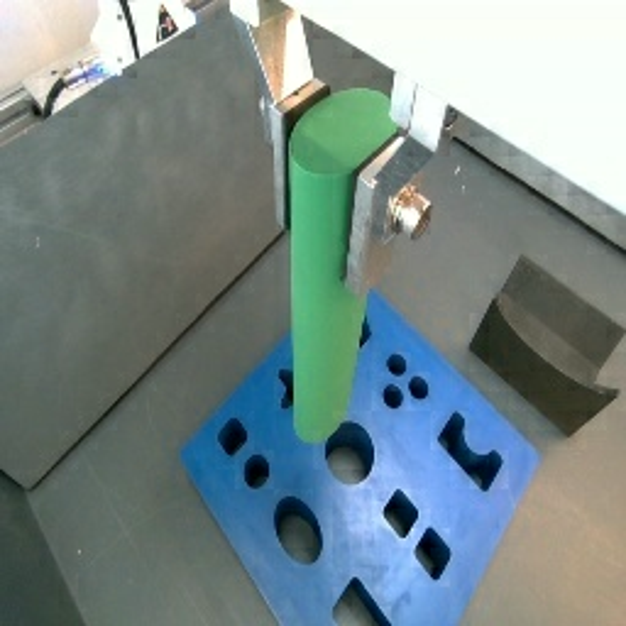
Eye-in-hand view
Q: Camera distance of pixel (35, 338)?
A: 363 millimeters
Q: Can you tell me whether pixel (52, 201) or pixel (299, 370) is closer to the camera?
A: pixel (299, 370)
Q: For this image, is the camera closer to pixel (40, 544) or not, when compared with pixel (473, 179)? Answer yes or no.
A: yes
